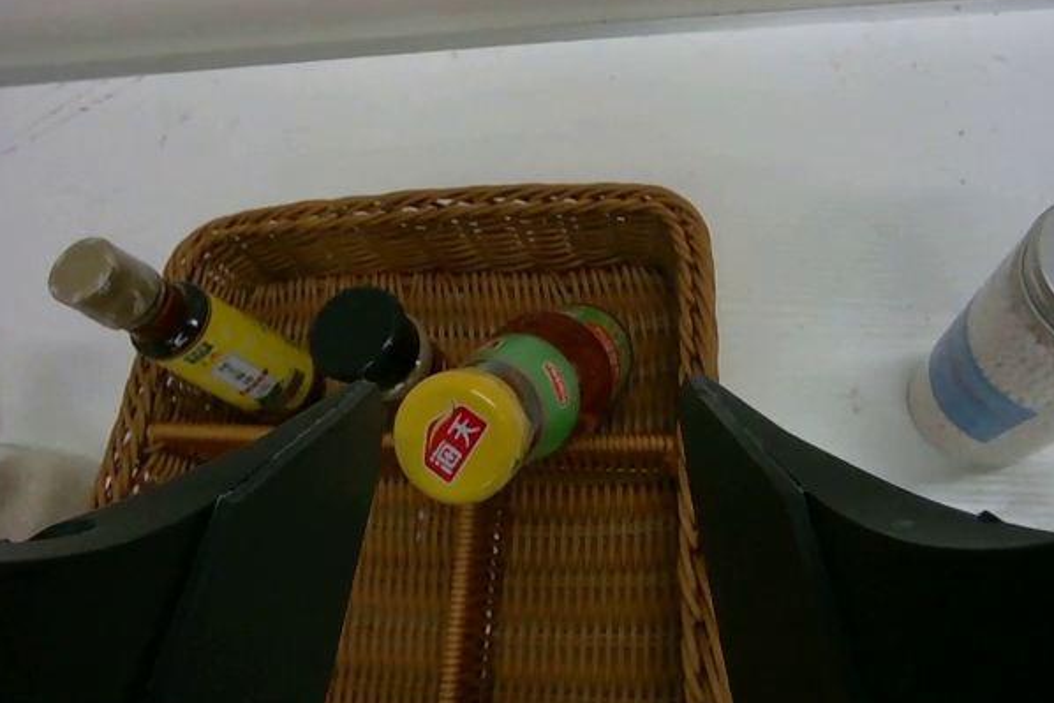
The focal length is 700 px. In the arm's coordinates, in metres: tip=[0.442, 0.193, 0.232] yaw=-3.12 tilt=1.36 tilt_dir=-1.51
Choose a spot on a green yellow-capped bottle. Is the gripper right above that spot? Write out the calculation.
Green yellow-capped bottle: pixel (526, 397)
Spot straight below the gripper: (637, 540)
Gap right in the image ≈ -0.018 m
Gap up in the image ≈ 0.024 m
Image right, in the arm's axes = (cos(yaw), sin(yaw)) = (cos(-3.12), sin(-3.12)) = (-1.000, -0.022)
Image up, in the arm's axes = (-sin(yaw), cos(yaw)) = (0.022, -1.000)
Move = gap right · image right + gap up · image up = -0.018 · (-1.000, -0.022) + 0.024 · (0.022, -1.000) = (0.019, -0.024) m
New position = tip + move = (0.442, 0.193) + (0.019, -0.024) = (0.461, 0.169) m
Length of the move = √(0.019² + (-0.024)²) = 0.031 m
Lined up (within 0.02 m)? 0.031 ≥ 0.02, so no
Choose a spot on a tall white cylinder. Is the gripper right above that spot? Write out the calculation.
Tall white cylinder: pixel (1026, 339)
Spot straight below the gripper: (637, 540)
Gap right in the image ≈ 0.136 m
Gap up in the image ≈ 0.034 m
Image right, in the arm's axes = (cos(yaw), sin(yaw)) = (cos(-3.12), sin(-3.12)) = (-1.000, -0.022)
Image up, in the arm's axes = (-sin(yaw), cos(yaw)) = (0.022, -1.000)
Move = gap right · image right + gap up · image up = 0.136 · (-1.000, -0.022) + 0.034 · (0.022, -1.000) = (-0.135, -0.037) m
New position = tip + move = (0.442, 0.193) + (-0.135, -0.037) = (0.307, 0.156) m
Length of the move = √((-0.135)² + (-0.037)²) = 0.140 m
Lined up (within 0.02 m)? 0.140 ≥ 0.02, so no
